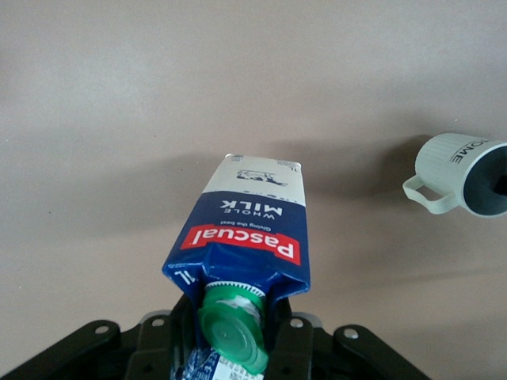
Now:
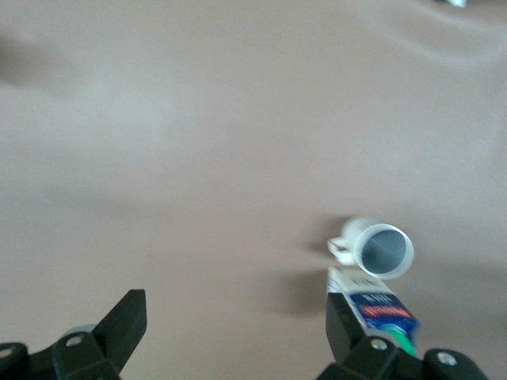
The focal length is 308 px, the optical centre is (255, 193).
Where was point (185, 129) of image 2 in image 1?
[174, 91]
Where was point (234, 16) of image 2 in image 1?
out of view
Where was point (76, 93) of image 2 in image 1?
[18, 89]
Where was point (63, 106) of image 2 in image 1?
[11, 112]
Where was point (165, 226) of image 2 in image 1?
hidden
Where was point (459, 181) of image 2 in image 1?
out of view
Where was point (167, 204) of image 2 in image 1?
[186, 192]
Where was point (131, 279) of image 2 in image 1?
hidden
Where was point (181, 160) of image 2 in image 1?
[184, 133]
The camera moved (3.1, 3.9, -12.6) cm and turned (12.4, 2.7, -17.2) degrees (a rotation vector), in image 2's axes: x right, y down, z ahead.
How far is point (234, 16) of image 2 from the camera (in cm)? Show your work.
In image 1: out of view, so can't triangulate
Depth ≈ 52.2 cm
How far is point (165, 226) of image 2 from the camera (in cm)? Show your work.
In image 1: hidden, so can't triangulate
Depth ≈ 56.8 cm
